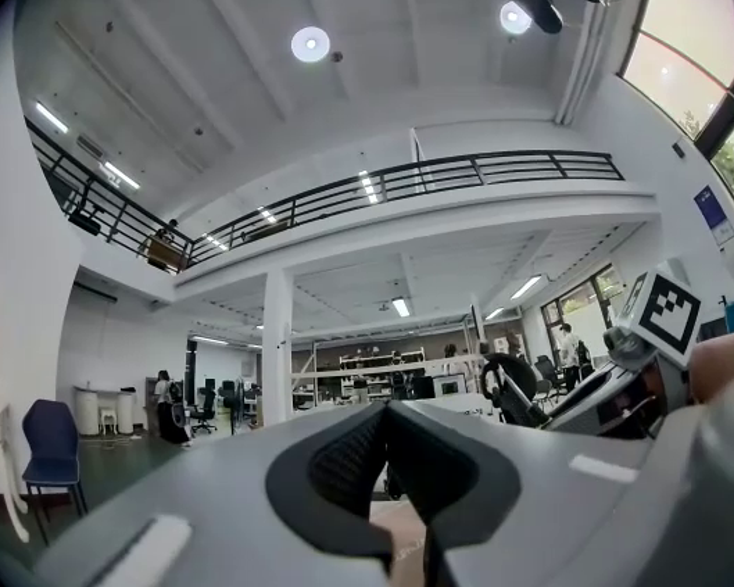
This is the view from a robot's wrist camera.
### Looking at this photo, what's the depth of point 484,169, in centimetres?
237.9 cm

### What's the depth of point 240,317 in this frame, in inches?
179.2 in

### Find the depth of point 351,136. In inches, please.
135.1 in

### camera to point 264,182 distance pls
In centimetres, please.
520.1 cm

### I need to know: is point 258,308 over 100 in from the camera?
yes

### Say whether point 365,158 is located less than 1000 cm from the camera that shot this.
yes

